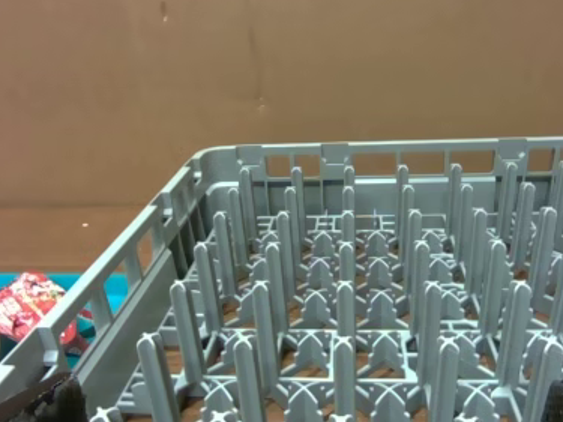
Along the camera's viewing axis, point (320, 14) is 0.542 m out.
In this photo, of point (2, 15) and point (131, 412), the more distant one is point (2, 15).
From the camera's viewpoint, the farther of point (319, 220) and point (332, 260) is point (319, 220).
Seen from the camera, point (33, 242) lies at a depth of 0.607 m.
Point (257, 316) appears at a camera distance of 0.315 m.
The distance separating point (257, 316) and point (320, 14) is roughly 0.370 m.
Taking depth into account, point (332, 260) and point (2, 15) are 0.496 m apart.
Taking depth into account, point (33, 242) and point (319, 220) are 0.348 m apart.
